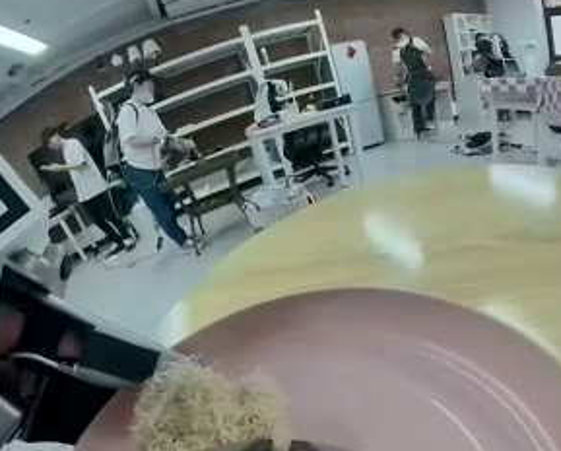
depth from camera for point (150, 138)
I need it in m. Just the number.
Answer:
2.43
Straight-line distance, point (303, 117) to point (212, 88) (m)? Just the number.
Answer:
2.12
Find the distance between point (373, 111) and point (270, 49). I need it in m. Just the number.
Answer:
1.73
checking depth order, point (284, 65) or point (303, 117) nearer the camera?
Answer:
point (303, 117)
